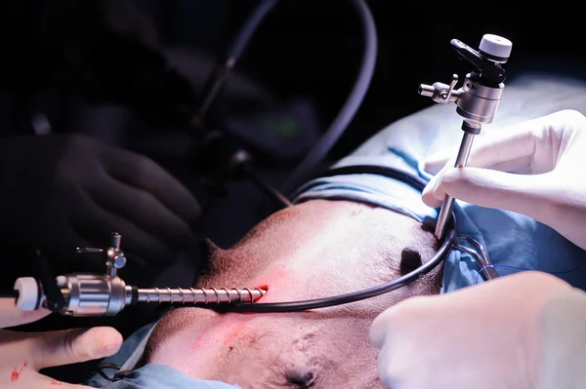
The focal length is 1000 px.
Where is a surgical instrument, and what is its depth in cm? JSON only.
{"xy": [114, 291], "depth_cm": 51.7}
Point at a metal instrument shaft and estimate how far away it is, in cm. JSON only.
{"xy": [195, 295], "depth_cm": 55.9}
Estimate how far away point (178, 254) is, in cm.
79.8
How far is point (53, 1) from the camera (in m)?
0.824
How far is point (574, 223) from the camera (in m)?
0.563
